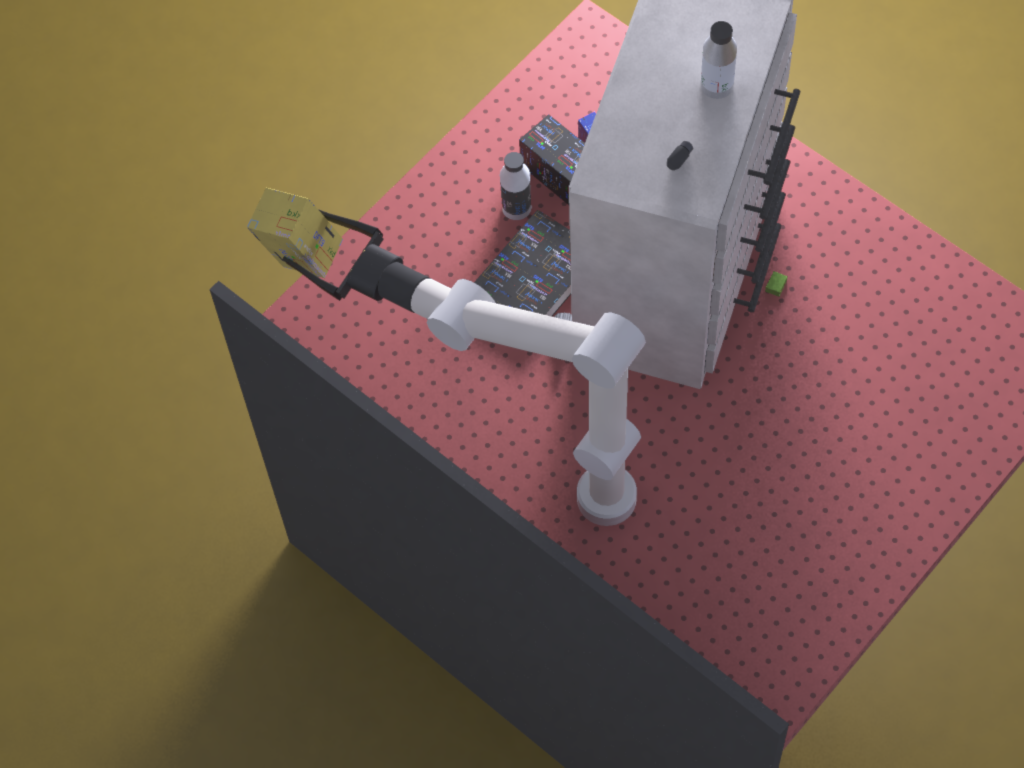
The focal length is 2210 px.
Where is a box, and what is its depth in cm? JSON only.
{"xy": [551, 155], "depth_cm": 348.9}
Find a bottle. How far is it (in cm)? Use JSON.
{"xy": [719, 61], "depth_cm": 297.8}
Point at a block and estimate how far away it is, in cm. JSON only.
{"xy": [776, 283], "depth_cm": 344.0}
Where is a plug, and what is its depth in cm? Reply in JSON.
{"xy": [679, 155], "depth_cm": 299.1}
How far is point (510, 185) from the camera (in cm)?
343.9
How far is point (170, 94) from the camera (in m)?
4.63
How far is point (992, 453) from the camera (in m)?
3.31
